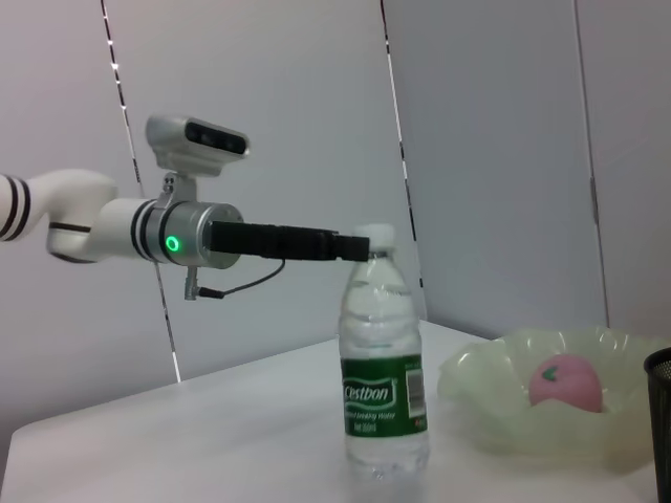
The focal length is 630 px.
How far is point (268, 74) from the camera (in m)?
0.921
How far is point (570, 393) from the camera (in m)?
0.568
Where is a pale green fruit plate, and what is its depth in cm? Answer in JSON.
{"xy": [485, 377], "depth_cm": 64.3}
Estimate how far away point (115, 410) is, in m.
0.828
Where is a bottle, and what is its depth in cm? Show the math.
Position in the image: (381, 341)
Edge pixels: (370, 225), (389, 477)
Apparent size = √((389 − 370)² + (477 − 225)²) = 253 px
Actual size ≈ 18.7 cm
Depth = focal length × actual size ÷ apparent size = 630 × 18.7 ÷ 253 = 46.6 cm
